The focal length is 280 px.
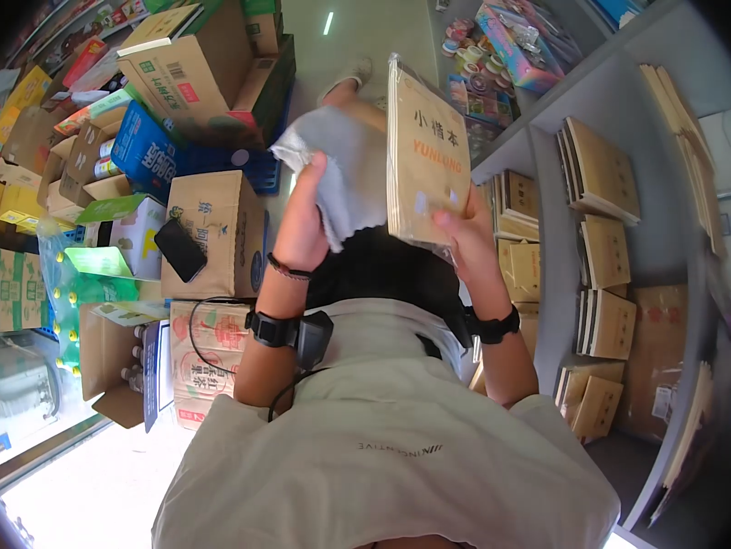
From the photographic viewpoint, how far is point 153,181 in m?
0.658

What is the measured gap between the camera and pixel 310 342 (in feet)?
0.989

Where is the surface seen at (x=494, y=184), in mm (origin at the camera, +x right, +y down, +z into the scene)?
(410, -291, 800)

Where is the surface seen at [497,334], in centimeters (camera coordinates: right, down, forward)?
(17.0, 7.6, 32.8)

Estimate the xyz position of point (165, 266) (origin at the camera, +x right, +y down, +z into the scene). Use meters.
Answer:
(-0.454, -0.022, 0.519)

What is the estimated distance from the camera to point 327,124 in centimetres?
25.5

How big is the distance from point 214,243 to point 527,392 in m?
0.652

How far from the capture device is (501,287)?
304mm

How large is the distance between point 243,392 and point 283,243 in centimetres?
20.5

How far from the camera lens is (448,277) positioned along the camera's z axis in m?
0.378

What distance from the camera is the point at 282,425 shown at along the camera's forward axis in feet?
0.828

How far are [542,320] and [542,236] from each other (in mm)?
162

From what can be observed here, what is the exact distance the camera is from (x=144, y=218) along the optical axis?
1.601ft

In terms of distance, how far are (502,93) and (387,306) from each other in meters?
1.188

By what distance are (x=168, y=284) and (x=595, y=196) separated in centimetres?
91.8

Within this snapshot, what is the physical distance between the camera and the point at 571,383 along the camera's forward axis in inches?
15.62

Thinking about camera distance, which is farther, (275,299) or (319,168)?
(275,299)

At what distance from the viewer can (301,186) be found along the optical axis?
22.9cm

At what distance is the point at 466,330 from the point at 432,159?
0.238 m
